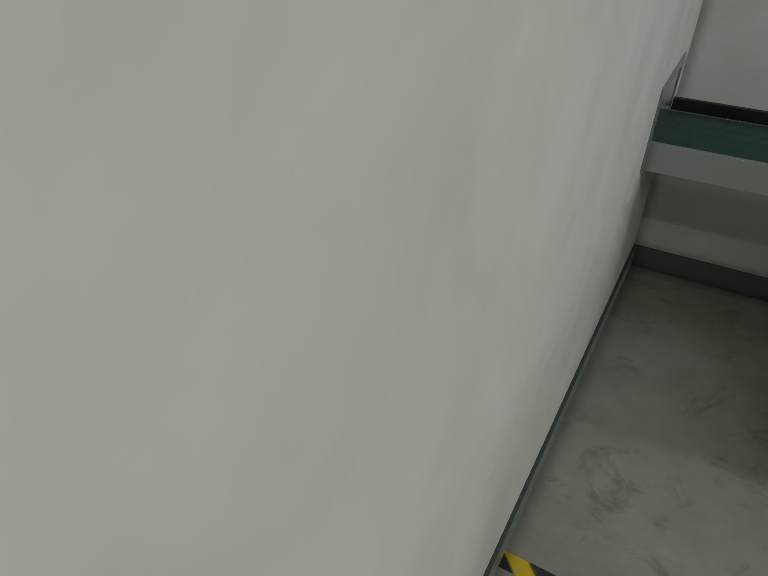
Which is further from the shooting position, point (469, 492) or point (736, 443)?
point (736, 443)

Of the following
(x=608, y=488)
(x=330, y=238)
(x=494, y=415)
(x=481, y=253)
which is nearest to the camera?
(x=330, y=238)

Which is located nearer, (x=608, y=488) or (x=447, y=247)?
(x=447, y=247)

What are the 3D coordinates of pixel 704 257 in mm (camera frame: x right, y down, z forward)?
(1297, -123, 2492)

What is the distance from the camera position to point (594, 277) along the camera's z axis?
163.9 cm

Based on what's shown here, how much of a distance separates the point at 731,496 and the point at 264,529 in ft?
5.754

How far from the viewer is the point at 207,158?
245 mm

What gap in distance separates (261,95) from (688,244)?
258.1 cm

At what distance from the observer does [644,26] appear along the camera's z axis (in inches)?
44.06

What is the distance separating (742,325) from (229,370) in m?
2.484

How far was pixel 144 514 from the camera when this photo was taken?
276 millimetres

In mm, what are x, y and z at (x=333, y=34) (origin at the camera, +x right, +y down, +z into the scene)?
(-24, -121, 294)

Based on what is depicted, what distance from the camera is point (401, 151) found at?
39.6 cm

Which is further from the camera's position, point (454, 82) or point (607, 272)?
point (607, 272)

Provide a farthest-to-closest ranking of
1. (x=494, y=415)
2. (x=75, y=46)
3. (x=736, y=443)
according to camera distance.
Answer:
(x=736, y=443) > (x=494, y=415) > (x=75, y=46)

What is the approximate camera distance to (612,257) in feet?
6.325

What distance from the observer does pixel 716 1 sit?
2.033 meters

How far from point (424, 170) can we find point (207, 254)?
0.215 m

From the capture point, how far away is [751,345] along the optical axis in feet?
7.340

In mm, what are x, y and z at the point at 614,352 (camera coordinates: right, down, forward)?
(825, 231, 2205)

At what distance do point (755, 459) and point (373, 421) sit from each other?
1.778 meters

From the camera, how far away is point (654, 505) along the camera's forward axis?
1699 mm

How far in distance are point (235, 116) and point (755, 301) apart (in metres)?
2.686
